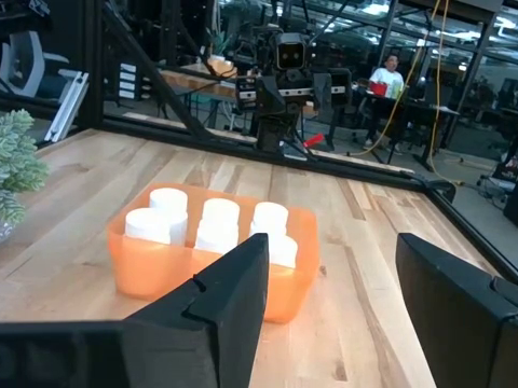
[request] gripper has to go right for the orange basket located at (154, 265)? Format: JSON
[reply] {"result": false}
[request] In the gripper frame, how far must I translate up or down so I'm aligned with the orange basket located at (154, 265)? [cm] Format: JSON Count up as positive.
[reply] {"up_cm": -10.4}
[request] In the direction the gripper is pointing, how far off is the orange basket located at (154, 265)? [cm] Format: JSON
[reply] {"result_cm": 15.8}
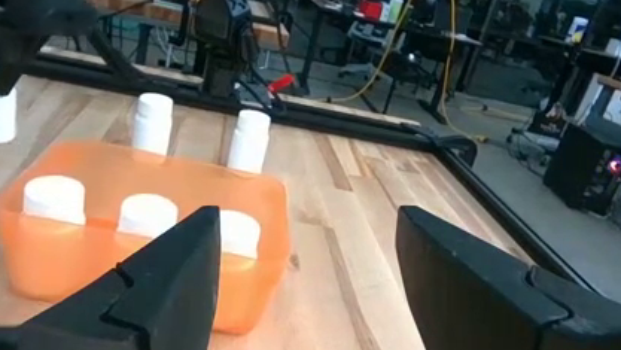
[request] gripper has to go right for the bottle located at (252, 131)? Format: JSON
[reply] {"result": false}
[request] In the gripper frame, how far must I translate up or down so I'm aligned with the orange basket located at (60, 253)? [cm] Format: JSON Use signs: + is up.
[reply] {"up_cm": -10.6}
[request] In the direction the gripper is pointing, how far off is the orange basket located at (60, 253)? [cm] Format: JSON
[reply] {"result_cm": 15.8}
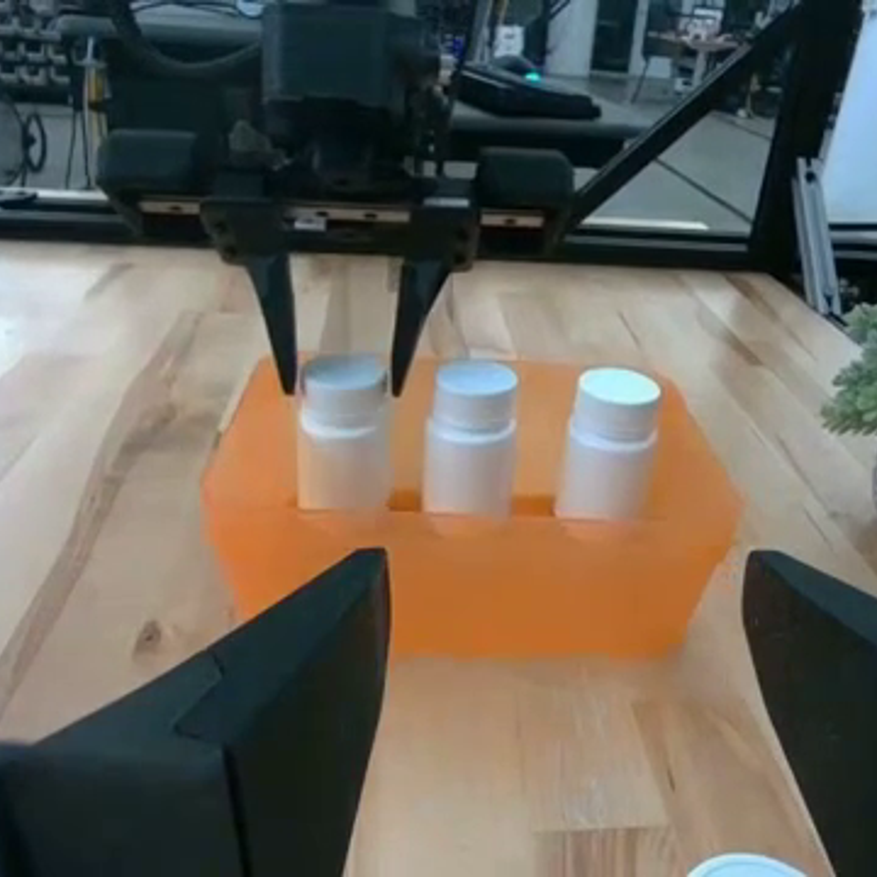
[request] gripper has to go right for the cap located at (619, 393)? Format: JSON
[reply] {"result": true}
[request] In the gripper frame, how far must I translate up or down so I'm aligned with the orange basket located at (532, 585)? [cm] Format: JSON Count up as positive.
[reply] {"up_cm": -8.7}
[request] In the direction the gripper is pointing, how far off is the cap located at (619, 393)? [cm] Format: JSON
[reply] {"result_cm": 20.6}
